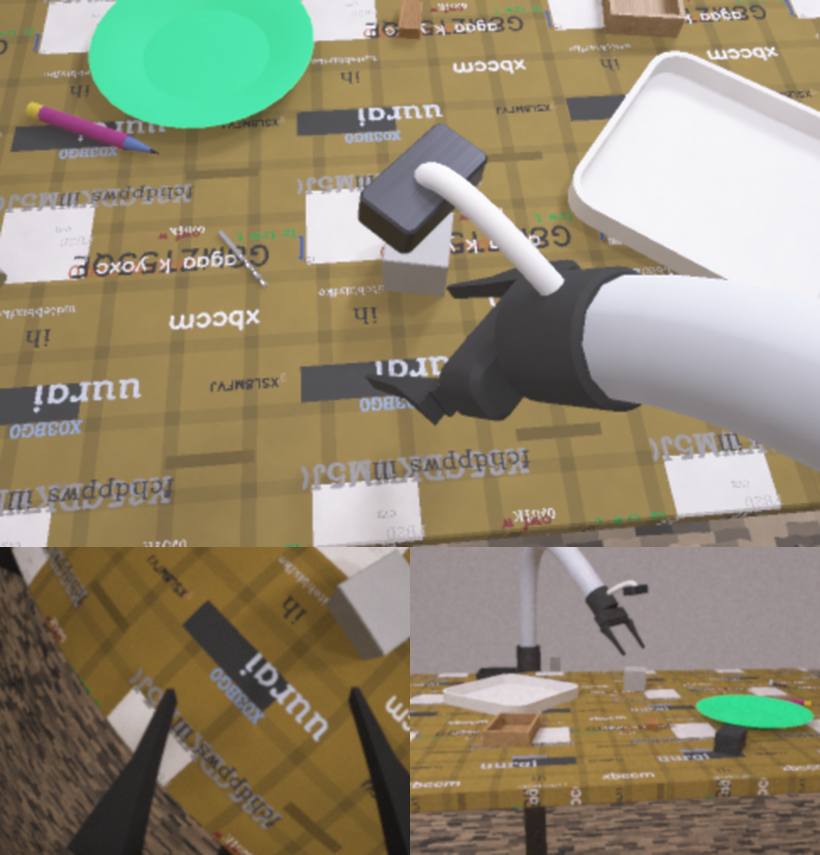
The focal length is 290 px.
### Give me the direct distance from the surface at (276, 664) to the block near (382, 606). Answer in centimetres. Just the number.
9.2

### What distance is there between the surface at (105, 784) and the surface at (37, 746)? Answer in centimetres. Just the number.
49.3

### Determine the distance from the surface at (395, 612) to the surface at (242, 705). Answer in centimetres. Just the number.
13.1

### Which is closer to the camera if you compare the block near (382, 606) and the surface at (105, 784)?
block near (382, 606)

### From the camera, how far is the surface at (395, 612)? Answer in centimetres. Just the number.
14.3

### Is the surface at (382, 647) at less than 11 centimeters from the camera?
nope

### How far off is the surface at (347, 756) from the surface at (382, 647)? Answer in centimetres. Just the number.
9.6

### From where the camera stands, is the surface at (37, 746) or the surface at (276, 664) closer?
surface at (276, 664)

